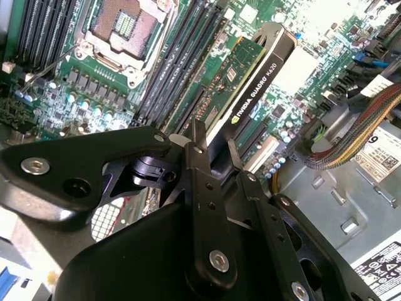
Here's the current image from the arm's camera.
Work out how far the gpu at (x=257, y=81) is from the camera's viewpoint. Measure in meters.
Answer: That's 0.133 m.
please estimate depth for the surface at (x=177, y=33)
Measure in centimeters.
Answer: The depth is 23.4 cm.
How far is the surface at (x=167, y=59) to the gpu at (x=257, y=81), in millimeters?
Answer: I'd say 138 mm.
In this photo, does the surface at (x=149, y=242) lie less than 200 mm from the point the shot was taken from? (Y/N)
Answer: Y
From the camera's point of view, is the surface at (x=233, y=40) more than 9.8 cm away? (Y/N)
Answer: Y
